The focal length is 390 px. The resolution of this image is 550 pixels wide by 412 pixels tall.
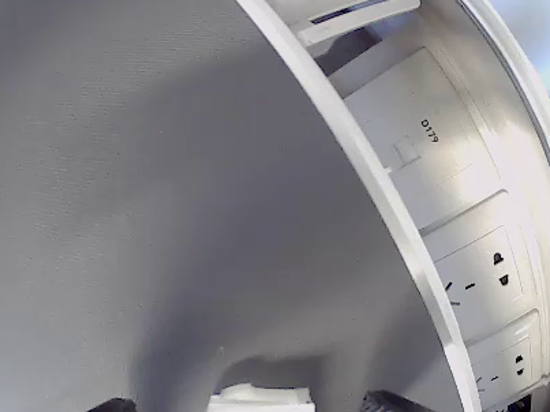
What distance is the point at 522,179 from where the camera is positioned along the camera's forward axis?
16.5cm

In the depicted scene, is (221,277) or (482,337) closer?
(221,277)

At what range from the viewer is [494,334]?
193 millimetres

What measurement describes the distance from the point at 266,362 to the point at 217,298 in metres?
0.02

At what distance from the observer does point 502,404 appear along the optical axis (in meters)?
0.20

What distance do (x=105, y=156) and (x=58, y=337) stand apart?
49mm

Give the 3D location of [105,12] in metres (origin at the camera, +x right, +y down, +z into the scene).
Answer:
(-0.048, -0.057, 0.086)

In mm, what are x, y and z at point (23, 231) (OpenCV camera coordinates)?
(-65, 6, 80)

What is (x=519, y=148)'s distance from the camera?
161 mm

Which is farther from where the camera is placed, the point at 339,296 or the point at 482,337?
the point at 482,337

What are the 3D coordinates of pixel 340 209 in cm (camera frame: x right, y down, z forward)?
(1.5, 0.1, 8.7)

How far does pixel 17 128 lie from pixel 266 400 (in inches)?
3.80

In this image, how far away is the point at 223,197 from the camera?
0.09m

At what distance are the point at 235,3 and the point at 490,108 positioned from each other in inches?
5.79

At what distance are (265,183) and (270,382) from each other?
4.7 cm

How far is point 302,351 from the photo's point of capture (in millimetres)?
84

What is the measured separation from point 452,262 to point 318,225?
0.15 meters

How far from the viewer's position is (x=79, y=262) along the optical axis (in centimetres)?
8.1

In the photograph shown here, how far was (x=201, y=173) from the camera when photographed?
0.279 ft

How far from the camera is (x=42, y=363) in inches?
3.04
